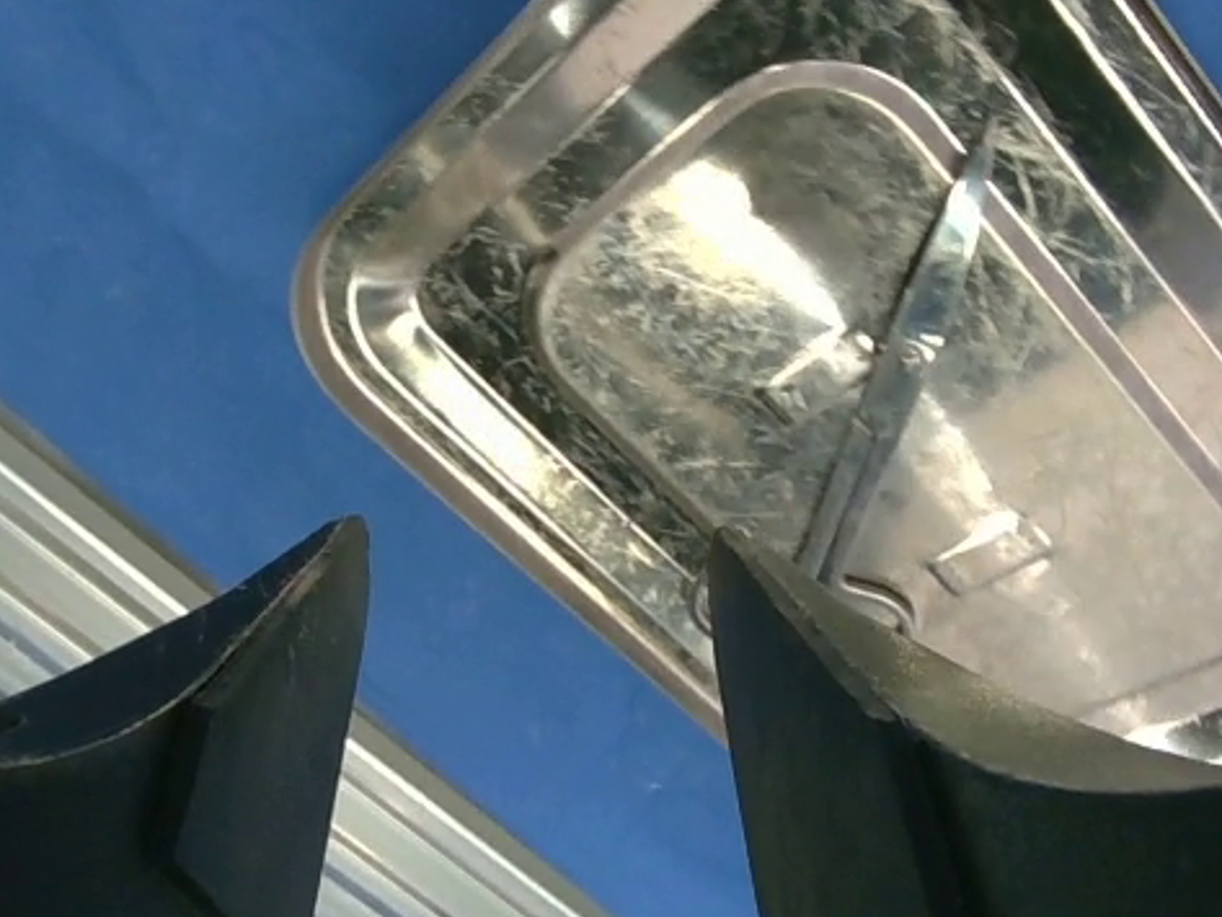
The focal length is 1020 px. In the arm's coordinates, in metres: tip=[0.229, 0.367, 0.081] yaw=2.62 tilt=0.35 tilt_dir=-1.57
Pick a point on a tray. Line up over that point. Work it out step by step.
Tray: at (605, 300)
Going straight down, the gripper lands at: (599, 296)
Offset right in the image: about 0.001 m
Offset up in the image: about 0.000 m
Image right, in the arm's axes = (cos(yaw), sin(yaw)) = (cos(2.62), sin(2.62)) = (-0.867, 0.498)
Image up, in the arm's axes = (-sin(yaw), cos(yaw)) = (-0.498, -0.867)
Move = offset right * image right + offset up * image up = 0.001 * (-0.867, 0.498) + 0.000 * (-0.498, -0.867) = (-0.001, 0.000) m
New position = tip + move = (0.229, 0.367) + (-0.001, 0.000) = (0.228, 0.367) m
Distance to move = sqrt((-0.001)^2 + 0.000^2) = 0.001 m
Lined up to begin with (within 0.02 m)? 0.001 < 0.02, so yes
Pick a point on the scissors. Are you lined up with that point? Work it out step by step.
Scissors: at (931, 295)
Going straight down, the gripper lands at: (599, 296)
Offset right in the image: about 0.062 m
Offset up in the image: about 0.007 m
Image right, in the arm's axes = (cos(yaw), sin(yaw)) = (cos(2.62), sin(2.62)) = (-0.867, 0.498)
Image up, in the arm's axes = (-sin(yaw), cos(yaw)) = (-0.498, -0.867)
Move = offset right * image right + offset up * image up = 0.062 * (-0.867, 0.498) + 0.007 * (-0.498, -0.867) = (-0.057, 0.025) m
New position = tip + move = (0.229, 0.367) + (-0.057, 0.025) = (0.172, 0.392) m
Distance to move = sqrt((-0.057)^2 + 0.025^2) = 0.062 m
Lined up (within 0.02 m)? 0.062 >= 0.02, so no
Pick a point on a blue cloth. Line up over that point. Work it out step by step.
Blue cloth: at (71, 19)
Going straight down, the gripper lands at: (599, 296)
Offset right in the image: about -0.103 m
Offset up in the image: about 0.050 m
Image right, in the arm's axes = (cos(yaw), sin(yaw)) = (cos(2.62), sin(2.62)) = (-0.867, 0.498)
Image up, in the arm's axes = (-sin(yaw), cos(yaw)) = (-0.498, -0.867)
Move = offset right * image right + offset up * image up = -0.103 * (-0.867, 0.498) + 0.050 * (-0.498, -0.867) = (0.064, -0.095) m
New position = tip + move = (0.229, 0.367) + (0.064, -0.095) = (0.293, 0.272) m
Distance to move = sqrt(0.064^2 + (-0.095)^2) = 0.115 m
Lined up to begin with (within 0.02 m)? 0.115 >= 0.02, so no
